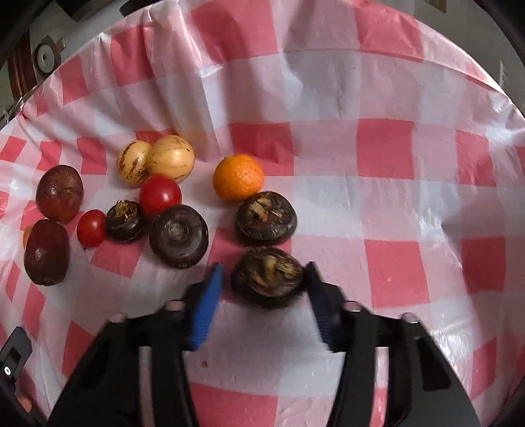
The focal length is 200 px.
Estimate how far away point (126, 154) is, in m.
0.15
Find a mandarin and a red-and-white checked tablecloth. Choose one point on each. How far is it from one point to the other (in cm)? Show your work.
Mandarin: pixel (237, 177), depth ≈ 13.9 cm
Red-and-white checked tablecloth: pixel (387, 154), depth ≈ 14.5 cm
Difference across the image ≈ 12.8 cm
Depth difference = 14.5 - 13.9 = 0.6 cm
Straight-line distance = sqrt(difference across the image^2 + depth difference^2) = sqrt(12.8^2 + 0.6^2) = 12.8 cm
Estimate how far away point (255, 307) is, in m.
0.11
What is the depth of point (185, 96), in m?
0.13
